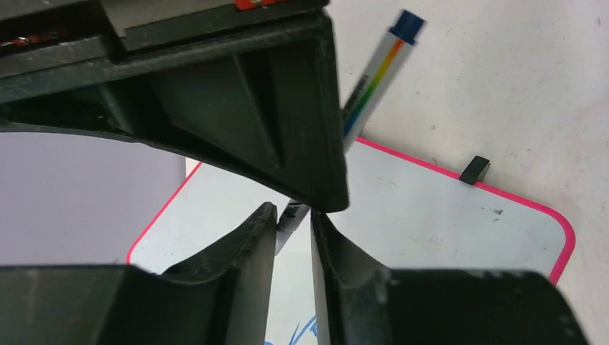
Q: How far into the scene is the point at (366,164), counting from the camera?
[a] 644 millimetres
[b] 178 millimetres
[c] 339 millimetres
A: c
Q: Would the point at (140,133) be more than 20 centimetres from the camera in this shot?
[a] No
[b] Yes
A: a
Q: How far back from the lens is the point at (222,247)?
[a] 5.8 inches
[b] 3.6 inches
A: b
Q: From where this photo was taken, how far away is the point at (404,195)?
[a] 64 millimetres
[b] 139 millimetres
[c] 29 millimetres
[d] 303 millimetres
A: d
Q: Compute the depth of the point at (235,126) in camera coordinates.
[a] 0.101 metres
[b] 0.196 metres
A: a
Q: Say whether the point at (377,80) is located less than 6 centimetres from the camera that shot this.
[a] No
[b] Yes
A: a
